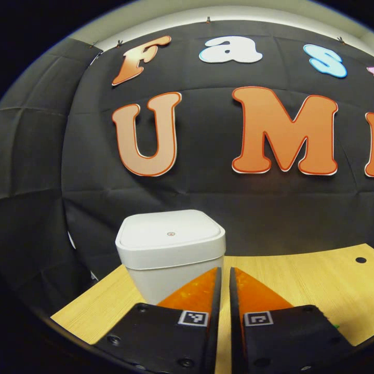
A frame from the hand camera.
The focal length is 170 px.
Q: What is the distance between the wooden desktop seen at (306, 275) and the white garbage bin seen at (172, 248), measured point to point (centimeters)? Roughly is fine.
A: approx 51 centimeters
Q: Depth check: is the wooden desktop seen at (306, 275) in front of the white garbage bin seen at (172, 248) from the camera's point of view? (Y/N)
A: N
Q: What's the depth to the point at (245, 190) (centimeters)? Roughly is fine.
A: Somewhere near 51 centimeters.
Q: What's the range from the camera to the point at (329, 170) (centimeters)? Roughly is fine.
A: 40 centimeters, roughly.
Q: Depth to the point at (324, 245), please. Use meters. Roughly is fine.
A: About 0.49 meters from the camera.
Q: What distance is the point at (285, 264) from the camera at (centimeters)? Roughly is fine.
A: About 51 centimeters.
